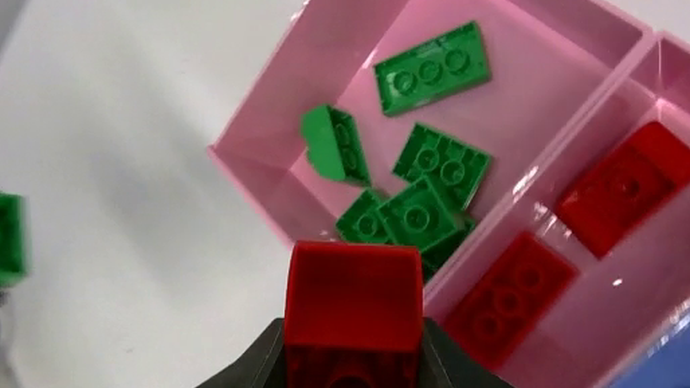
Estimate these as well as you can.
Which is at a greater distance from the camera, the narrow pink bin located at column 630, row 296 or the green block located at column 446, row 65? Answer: the green block
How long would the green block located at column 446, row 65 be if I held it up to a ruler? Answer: 6.5 cm
